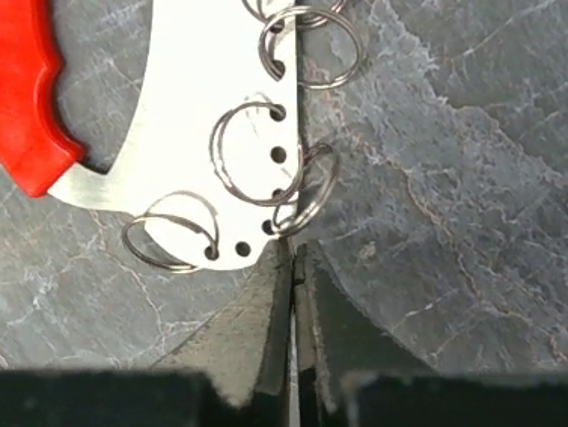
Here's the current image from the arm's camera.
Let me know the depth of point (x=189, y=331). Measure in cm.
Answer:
The depth is 18.1 cm.
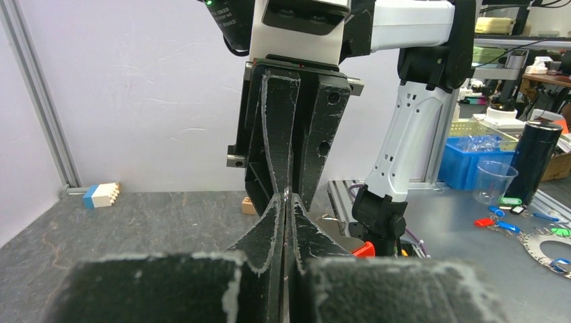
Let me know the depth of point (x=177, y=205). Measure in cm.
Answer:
The depth is 73.0 cm.
